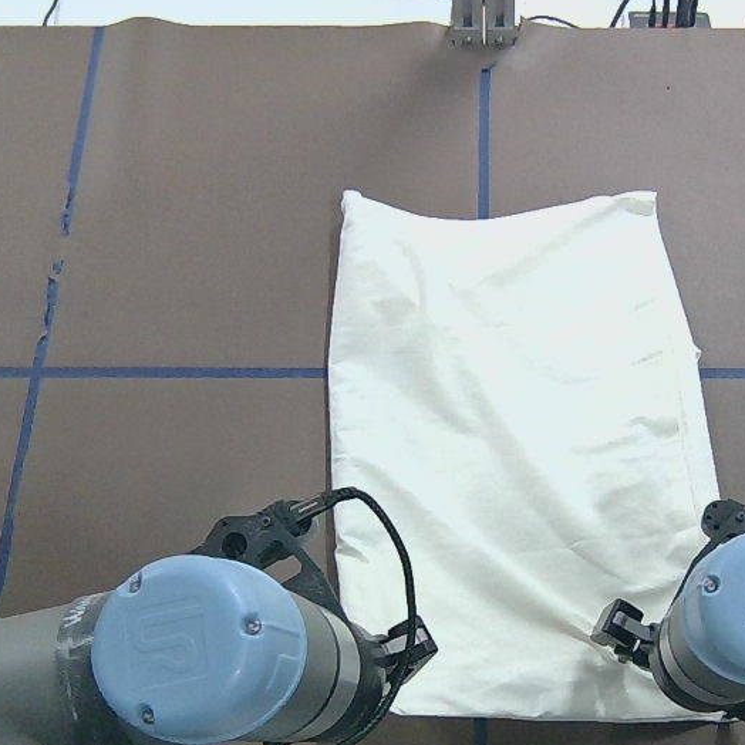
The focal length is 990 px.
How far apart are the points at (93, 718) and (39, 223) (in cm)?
69.0
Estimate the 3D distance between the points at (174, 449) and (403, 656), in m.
0.352
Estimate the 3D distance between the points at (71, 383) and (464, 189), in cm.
40.9
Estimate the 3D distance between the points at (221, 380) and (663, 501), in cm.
40.7
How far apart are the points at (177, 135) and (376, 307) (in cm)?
29.9
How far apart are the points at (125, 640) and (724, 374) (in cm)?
63.1
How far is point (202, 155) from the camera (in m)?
0.980
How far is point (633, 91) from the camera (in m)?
1.020
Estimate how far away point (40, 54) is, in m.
1.024
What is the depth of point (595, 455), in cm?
86.3
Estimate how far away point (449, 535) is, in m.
0.821
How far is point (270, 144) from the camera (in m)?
0.985
